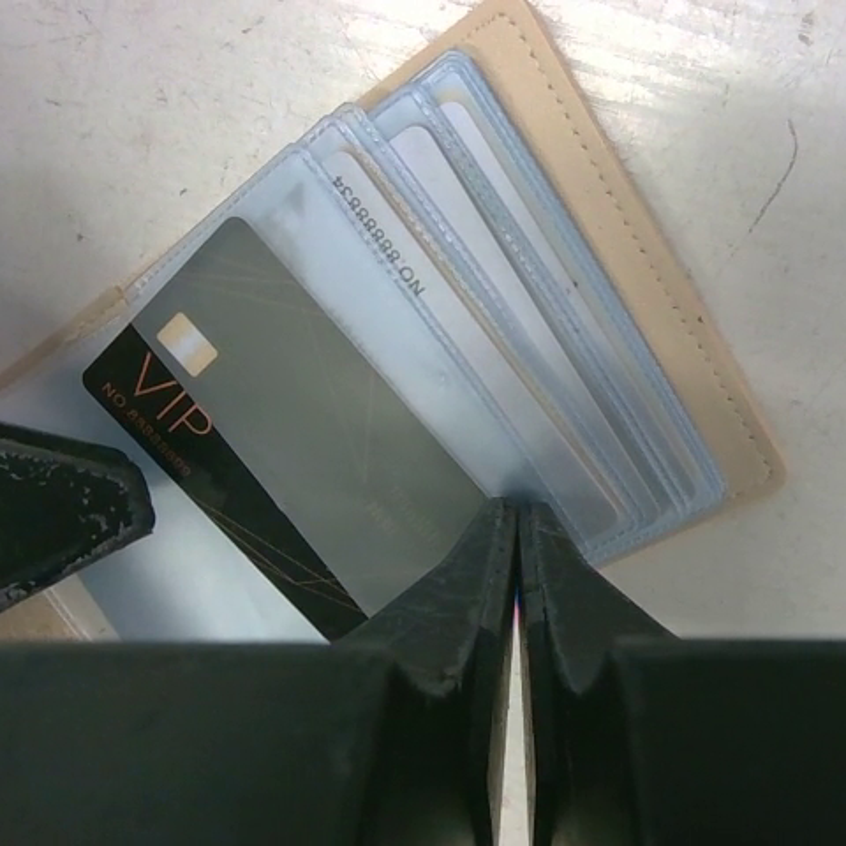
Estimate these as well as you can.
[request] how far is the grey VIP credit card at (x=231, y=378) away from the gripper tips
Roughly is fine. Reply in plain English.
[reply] 6 cm in a straight line.
